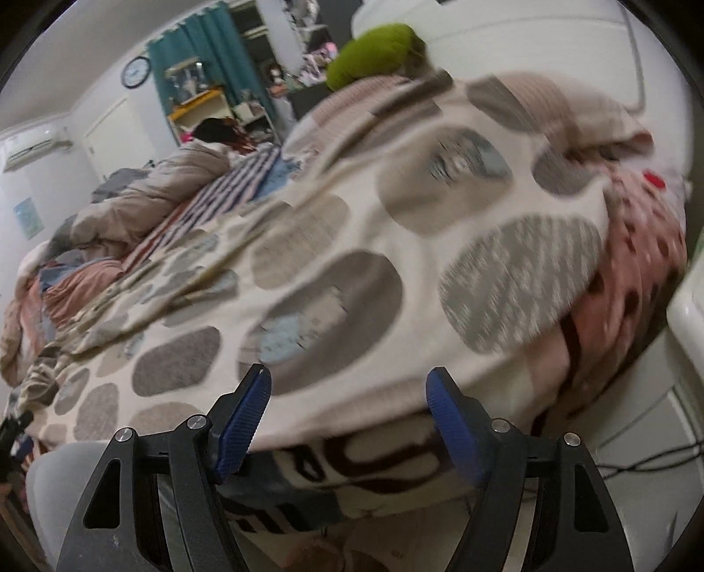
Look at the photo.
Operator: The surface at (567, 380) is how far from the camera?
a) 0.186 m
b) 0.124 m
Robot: b
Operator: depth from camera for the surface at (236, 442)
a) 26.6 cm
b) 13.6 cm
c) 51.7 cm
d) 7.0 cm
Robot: d
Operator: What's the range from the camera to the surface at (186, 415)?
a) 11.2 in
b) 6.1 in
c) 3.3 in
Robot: b
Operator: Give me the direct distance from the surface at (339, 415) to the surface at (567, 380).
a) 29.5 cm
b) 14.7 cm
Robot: b
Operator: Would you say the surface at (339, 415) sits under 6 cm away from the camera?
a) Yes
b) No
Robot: b
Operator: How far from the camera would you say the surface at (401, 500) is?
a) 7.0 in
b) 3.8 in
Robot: a
